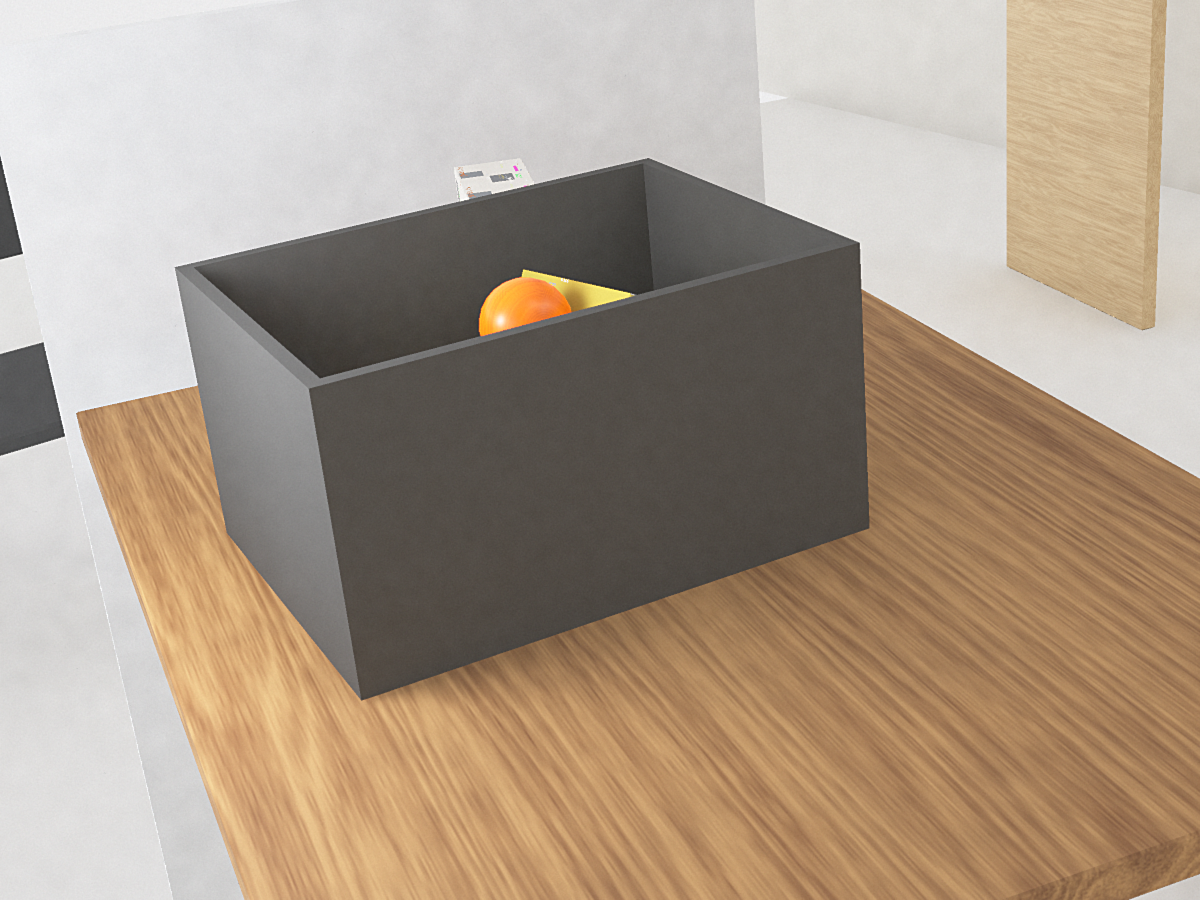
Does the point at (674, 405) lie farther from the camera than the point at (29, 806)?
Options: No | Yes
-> No
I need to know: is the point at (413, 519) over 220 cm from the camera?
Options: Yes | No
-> No
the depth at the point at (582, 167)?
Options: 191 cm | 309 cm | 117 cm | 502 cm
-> 191 cm
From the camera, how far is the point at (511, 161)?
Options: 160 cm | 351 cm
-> 160 cm
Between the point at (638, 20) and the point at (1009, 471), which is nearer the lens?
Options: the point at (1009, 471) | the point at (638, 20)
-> the point at (1009, 471)
